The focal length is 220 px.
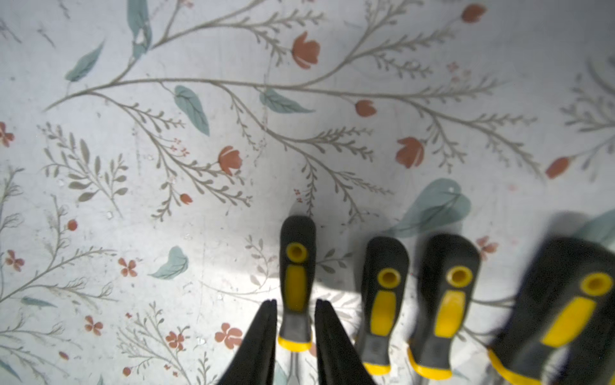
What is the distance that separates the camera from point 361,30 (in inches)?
3.18

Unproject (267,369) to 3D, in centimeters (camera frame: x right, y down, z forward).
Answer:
(-1.1, 5.9, 7.5)

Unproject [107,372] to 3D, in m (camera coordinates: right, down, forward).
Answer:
(-0.129, 0.116, 0.145)

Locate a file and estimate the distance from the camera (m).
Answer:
(297, 260), 0.084 m

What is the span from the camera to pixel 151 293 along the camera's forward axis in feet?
0.407

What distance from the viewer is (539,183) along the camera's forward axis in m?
0.082

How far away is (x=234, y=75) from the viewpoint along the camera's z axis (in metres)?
0.092

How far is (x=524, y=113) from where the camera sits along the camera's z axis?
7.8cm

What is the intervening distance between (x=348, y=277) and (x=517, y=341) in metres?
0.071

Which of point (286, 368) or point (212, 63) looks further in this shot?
point (286, 368)

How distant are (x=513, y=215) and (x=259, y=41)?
0.121 m

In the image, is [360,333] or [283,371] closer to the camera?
[360,333]

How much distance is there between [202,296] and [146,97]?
3.86 inches

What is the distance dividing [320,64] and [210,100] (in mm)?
49

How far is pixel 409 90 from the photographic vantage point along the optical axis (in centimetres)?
8.2

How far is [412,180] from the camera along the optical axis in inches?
3.51

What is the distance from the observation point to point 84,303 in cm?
13.5

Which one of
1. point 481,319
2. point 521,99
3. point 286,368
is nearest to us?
point 521,99
